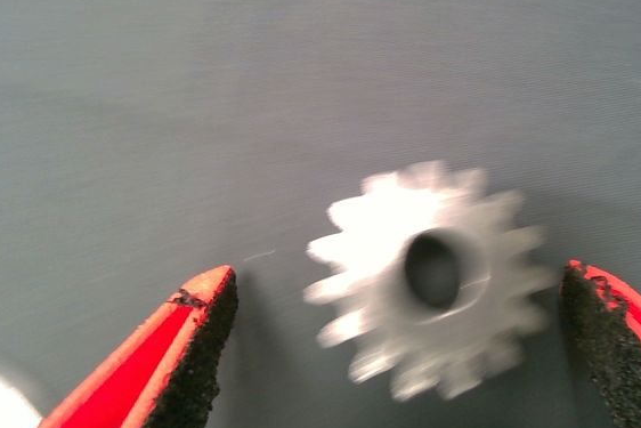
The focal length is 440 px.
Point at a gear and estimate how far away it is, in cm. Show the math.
Position in the image: (415, 212)
Edge pixels: (396, 173), (458, 394)
Size in the image = √((458 - 396)² + (394 - 173)²) = 230 px
Real size ≈ 4.5 cm
Distance from the camera = focal length × real size / size in the image = 440 × 4.5 / 230 = 8.6 cm
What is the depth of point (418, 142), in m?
0.108
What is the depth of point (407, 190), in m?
0.090
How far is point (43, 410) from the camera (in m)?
0.099
